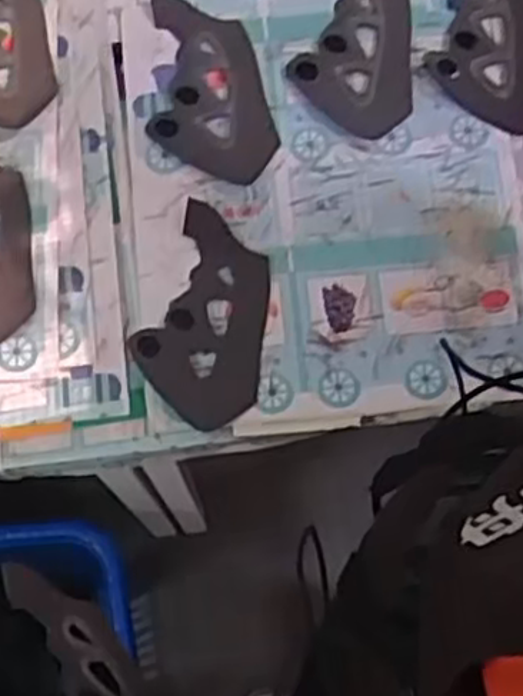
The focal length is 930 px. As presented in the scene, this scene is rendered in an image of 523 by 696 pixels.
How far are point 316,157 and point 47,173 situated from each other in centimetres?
28.1

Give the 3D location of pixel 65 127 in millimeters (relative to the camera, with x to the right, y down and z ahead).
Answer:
(-205, -228, 1004)

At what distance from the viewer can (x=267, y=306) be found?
0.945 metres

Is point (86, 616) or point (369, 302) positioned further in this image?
point (369, 302)

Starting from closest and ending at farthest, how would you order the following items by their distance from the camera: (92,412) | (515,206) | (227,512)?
(92,412) < (515,206) < (227,512)

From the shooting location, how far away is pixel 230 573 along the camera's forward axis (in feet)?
5.426

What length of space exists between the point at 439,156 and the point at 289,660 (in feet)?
3.130

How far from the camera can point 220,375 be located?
91.4 centimetres

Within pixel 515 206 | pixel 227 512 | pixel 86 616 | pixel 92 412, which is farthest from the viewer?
pixel 227 512

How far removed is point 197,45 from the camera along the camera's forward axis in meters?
1.051

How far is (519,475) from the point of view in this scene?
497 millimetres

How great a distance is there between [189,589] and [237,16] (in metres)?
0.978

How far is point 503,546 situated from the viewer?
0.430 m

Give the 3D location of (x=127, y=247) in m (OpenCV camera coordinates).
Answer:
(-0.136, -0.100, 0.963)

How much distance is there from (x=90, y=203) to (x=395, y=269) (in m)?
0.319

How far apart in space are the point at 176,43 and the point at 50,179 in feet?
0.710

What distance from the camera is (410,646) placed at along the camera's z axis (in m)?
0.535

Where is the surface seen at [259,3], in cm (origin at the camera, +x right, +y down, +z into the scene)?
(-0.2, -38.8, 110.1)

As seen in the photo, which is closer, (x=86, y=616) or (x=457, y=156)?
(x=86, y=616)

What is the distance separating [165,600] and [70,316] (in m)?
0.838

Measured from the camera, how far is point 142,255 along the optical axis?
96.0 centimetres

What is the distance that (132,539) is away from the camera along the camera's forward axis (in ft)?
5.254
